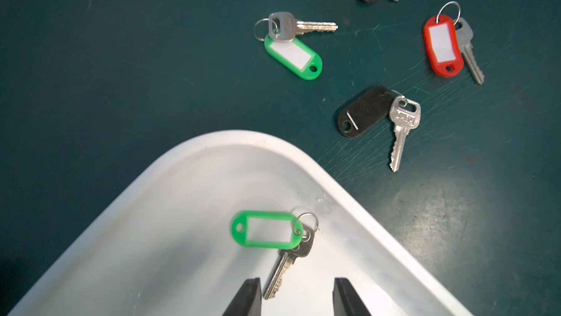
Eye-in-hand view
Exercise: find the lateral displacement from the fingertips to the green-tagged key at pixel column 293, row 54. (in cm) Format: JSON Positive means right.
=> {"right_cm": -0.3}
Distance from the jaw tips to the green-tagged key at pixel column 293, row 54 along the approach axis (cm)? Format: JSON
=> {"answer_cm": 10.6}
